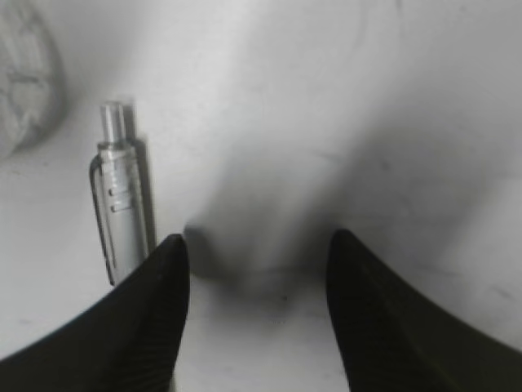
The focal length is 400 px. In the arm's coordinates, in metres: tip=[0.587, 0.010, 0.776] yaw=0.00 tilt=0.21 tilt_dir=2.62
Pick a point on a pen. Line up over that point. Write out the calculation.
Pen: at (115, 171)
Going straight down, the gripper lands at: (258, 265)
Gap right in the image ~ -0.039 m
Gap up in the image ~ 0.031 m
Image right, in the arm's axes = (cos(yaw), sin(yaw)) = (cos(0.00), sin(0.00)) = (1.000, 0.000)
Image up, in the arm's axes = (-sin(yaw), cos(yaw)) = (0.000, 1.000)
Move = gap right * image right + gap up * image up = -0.039 * (1.000, 0.000) + 0.031 * (0.000, 1.000) = (-0.039, 0.031) m
Target = tip + move = (0.587, 0.010) + (-0.039, 0.031) = (0.548, 0.041) m
Distance to move = sqrt((-0.039)**2 + 0.031**2) = 0.050 m
Already lined up (within 0.02 m)? 0.050 >= 0.02, so no
